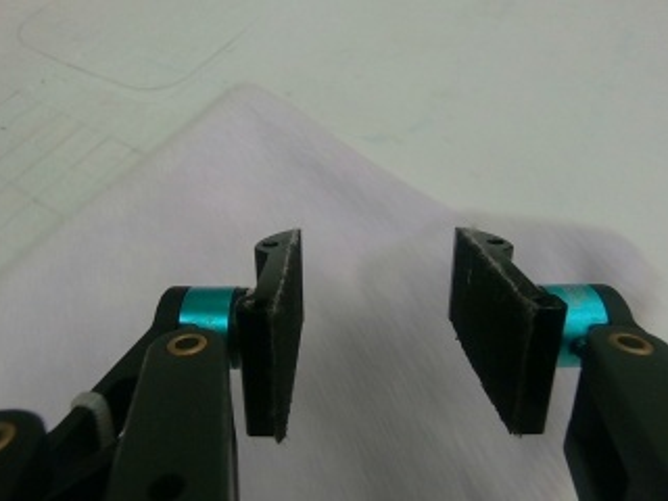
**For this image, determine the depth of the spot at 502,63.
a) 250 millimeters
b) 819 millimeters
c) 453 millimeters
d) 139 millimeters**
a

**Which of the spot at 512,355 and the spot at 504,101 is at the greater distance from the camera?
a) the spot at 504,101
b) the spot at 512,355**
a

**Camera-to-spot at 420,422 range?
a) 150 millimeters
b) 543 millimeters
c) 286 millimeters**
a

